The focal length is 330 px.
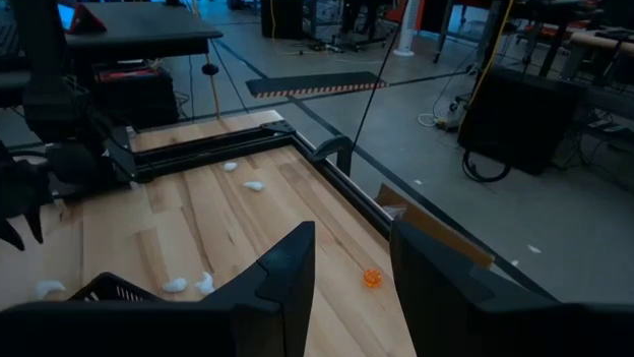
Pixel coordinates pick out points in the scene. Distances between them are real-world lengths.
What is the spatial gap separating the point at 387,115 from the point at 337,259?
2.57 m

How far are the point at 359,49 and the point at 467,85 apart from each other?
162.0 cm

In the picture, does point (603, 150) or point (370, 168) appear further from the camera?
point (603, 150)

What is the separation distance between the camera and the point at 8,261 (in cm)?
43.5

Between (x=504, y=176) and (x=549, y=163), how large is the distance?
42.7 centimetres

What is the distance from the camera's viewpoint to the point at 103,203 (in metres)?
0.54

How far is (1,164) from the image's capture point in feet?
1.05

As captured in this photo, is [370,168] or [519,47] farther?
[519,47]

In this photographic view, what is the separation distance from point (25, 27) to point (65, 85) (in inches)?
3.05

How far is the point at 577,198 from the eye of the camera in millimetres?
1996

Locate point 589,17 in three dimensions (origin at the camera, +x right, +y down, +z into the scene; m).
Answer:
(1.906, -1.123, 2.245)

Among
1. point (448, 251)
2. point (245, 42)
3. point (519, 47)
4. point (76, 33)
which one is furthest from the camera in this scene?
point (245, 42)

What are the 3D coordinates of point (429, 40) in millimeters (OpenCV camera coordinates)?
(1765, -2173, 5122)

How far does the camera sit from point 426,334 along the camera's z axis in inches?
3.03

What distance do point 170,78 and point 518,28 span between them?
3677 mm

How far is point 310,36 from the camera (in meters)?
4.75

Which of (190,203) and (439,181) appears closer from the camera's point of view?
(190,203)

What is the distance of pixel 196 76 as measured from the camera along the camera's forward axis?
3.30 m

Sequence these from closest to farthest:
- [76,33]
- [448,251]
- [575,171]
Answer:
[448,251]
[76,33]
[575,171]

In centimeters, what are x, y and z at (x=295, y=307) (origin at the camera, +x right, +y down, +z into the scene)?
(-0.5, 2.7, 7.0)

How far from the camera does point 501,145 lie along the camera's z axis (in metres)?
2.20

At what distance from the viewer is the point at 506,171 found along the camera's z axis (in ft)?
6.89

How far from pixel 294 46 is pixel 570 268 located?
4.00 meters
